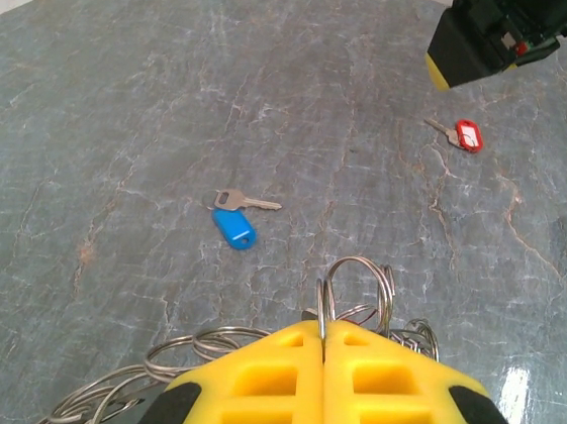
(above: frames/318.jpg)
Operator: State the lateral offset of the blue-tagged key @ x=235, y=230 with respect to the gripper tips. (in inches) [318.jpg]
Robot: Left by 2.7 inches
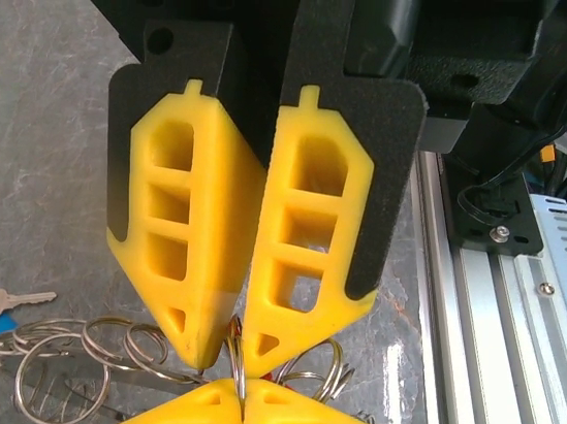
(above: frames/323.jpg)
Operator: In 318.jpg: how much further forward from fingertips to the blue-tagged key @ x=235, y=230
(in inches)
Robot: 7.6 inches
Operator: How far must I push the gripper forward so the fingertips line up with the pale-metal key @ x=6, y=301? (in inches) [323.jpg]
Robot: 6.4 inches
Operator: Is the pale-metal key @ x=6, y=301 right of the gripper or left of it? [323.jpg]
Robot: Left
